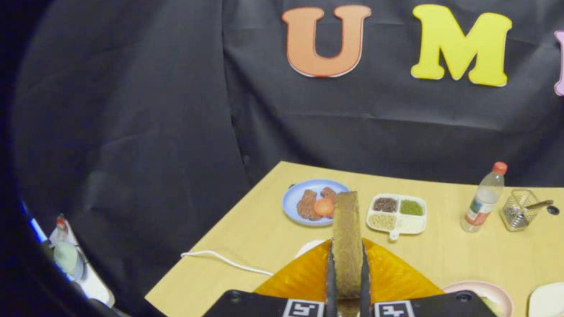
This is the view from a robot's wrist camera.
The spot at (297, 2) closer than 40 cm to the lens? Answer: nope
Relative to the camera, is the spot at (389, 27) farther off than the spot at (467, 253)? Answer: yep
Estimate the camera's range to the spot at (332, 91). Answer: roughly 78.2 cm
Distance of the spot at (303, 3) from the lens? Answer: roughly 67.5 cm
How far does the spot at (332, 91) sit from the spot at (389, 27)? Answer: roughly 33.2 cm
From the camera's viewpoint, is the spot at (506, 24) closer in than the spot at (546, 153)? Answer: yep
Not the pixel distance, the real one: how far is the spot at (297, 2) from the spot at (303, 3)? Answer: roughly 2.9 cm
